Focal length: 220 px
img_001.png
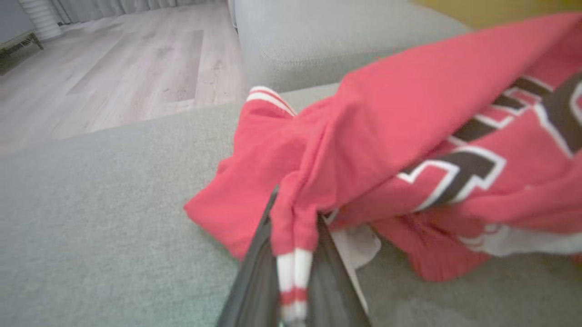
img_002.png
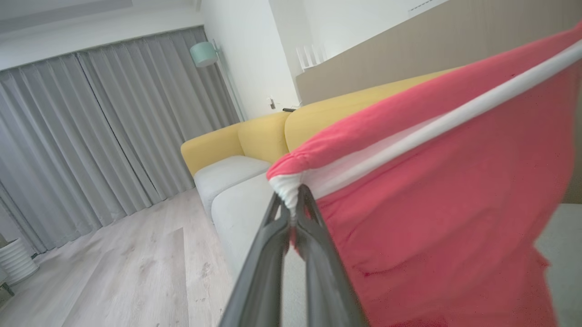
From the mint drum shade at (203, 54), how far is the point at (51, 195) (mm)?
Around 2453 mm.
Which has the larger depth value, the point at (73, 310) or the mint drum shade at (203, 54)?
The mint drum shade at (203, 54).
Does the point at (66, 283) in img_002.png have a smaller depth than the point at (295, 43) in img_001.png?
No.
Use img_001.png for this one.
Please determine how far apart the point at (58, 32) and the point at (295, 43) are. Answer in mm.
Around 3009 mm.
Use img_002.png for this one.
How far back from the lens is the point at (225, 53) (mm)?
Around 2684 mm.
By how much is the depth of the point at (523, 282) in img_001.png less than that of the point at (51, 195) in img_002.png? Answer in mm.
2384 mm.
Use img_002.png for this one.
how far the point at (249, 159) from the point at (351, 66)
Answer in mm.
Around 1200 mm.
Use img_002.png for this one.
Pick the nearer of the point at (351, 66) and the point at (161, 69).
The point at (351, 66).
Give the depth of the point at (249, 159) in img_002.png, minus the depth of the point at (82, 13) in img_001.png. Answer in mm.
-388 mm.
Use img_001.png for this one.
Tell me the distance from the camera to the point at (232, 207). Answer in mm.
Around 115 mm.
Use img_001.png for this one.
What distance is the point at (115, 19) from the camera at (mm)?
Around 2360 mm.
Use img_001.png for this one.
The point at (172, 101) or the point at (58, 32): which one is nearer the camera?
The point at (172, 101).
